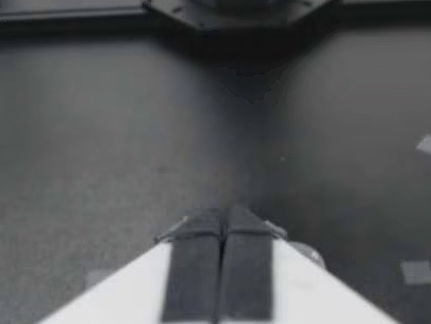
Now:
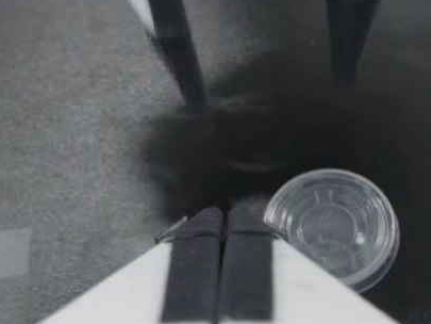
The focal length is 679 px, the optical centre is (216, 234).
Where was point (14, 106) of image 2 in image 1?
[109, 207]
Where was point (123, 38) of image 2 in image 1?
[177, 178]
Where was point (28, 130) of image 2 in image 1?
[117, 221]
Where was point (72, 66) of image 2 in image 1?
[146, 190]
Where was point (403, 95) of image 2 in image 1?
[338, 220]
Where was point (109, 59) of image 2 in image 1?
[168, 188]
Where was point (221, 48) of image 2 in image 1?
[235, 188]
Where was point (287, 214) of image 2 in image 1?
hidden
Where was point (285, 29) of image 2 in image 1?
[273, 182]
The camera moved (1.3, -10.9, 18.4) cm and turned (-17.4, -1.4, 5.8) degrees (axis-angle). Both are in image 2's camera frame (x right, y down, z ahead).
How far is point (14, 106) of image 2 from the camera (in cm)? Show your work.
In image 1: (109, 207)
Lens distortion: small
With the camera's turn undone = (109, 207) rotated by (17.4, 1.4, -5.8) degrees = (107, 3)
Shift in y = 3 - 106 = -103 px
Pixels from centre = 3 - 234 = -231 px
Depth = (focal length * move down - pixels from centre * move ahead) / shift = (679 * (-10.9) - (-231) * 18.4) / (-103) = (-7401.1 - (-4250.4)) / (-103) = -3150.7 / (-103) = 30.6 cm
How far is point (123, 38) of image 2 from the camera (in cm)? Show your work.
In image 1: (177, 178)
Lens distortion: small
With the camera's turn undone = (177, 178) rotated by (17.4, 1.4, -5.8) degrees = (175, -37)
Shift in y = -37 - 38 = -75 px
Pixels from centre = -37 - 234 = -271 px
Depth = (focal length * move down - pixels from centre * move ahead) / shift = (679 * (-10.9) - (-271) * 18.4) / (-75) = (-7401.1 - (-4986.4)) / (-75) = -2414.7 / (-75) = 32.2 cm
